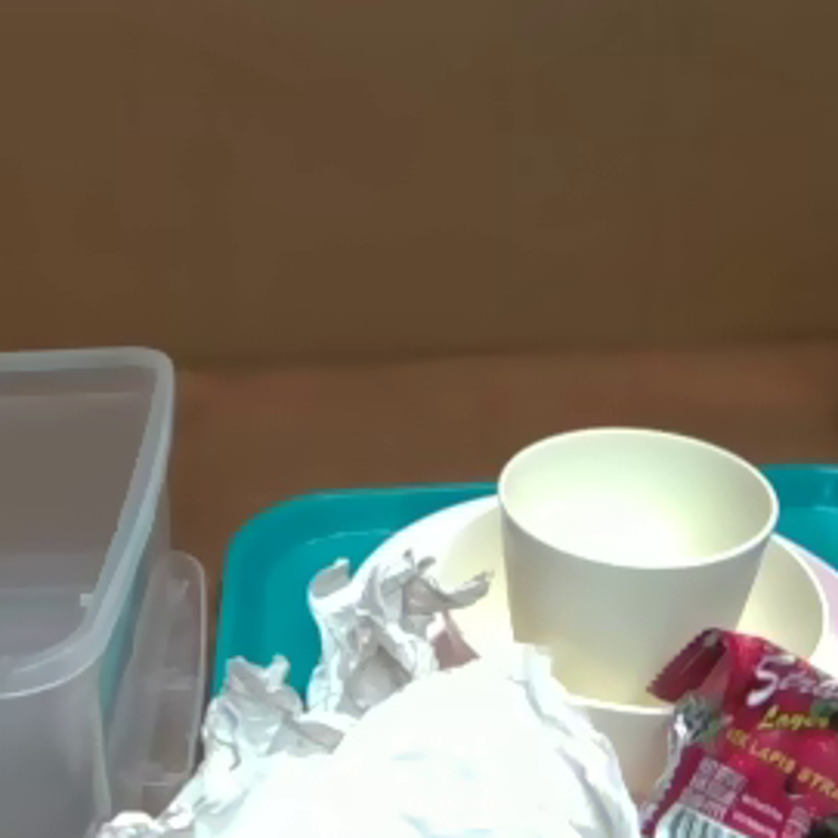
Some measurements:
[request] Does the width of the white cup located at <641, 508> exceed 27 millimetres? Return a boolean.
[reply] True
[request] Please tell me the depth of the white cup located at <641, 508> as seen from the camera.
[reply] Approx. 306 millimetres.
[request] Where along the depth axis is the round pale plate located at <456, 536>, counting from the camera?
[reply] Approx. 405 millimetres.
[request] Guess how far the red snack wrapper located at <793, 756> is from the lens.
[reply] Approx. 258 millimetres.
